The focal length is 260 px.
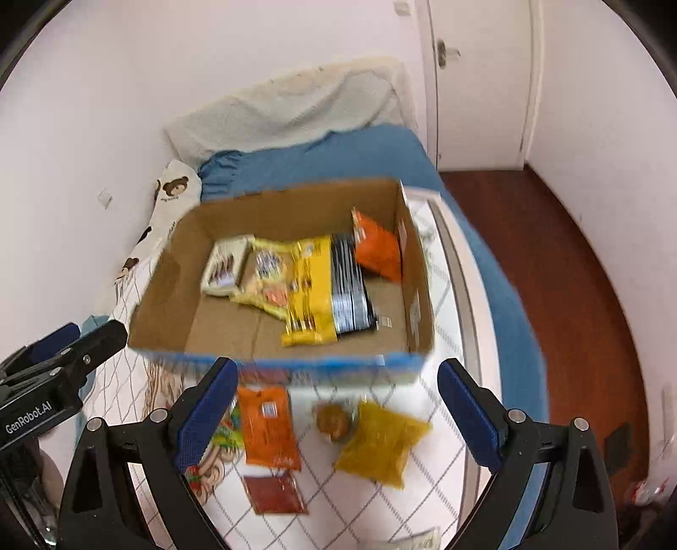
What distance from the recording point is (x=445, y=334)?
0.324 metres

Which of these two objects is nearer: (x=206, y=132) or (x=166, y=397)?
(x=166, y=397)

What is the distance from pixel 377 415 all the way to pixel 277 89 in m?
1.692

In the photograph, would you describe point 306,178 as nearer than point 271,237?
No

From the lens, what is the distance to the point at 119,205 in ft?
3.369

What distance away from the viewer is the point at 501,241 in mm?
1249

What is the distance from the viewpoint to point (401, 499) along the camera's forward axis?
0.232 m

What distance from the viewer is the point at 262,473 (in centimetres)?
26.4

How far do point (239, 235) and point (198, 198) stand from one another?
124.3cm

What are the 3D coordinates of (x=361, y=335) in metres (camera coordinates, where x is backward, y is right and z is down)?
(-0.351, 0.035, 0.065)

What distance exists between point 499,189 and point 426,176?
0.846 metres

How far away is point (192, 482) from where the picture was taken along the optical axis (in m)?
0.257

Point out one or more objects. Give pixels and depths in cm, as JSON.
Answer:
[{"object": "dark red sachet", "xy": [275, 491], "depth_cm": 25.0}, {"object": "cream blanket", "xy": [296, 106], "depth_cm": 129.8}, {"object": "bear-print pillow", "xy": [174, 191], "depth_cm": 128.7}, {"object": "cream carton", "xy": [224, 267], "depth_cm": 41.6}, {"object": "orange bag", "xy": [379, 250], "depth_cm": 36.7}, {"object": "orange packet", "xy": [267, 427], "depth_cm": 29.1}]

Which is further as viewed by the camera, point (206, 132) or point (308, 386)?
point (206, 132)

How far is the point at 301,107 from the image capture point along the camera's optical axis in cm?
130.6

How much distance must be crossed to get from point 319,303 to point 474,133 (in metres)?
1.752

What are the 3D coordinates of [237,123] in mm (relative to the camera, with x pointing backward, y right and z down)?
(-1350, -633, -1056)

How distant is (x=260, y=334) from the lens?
0.373 metres
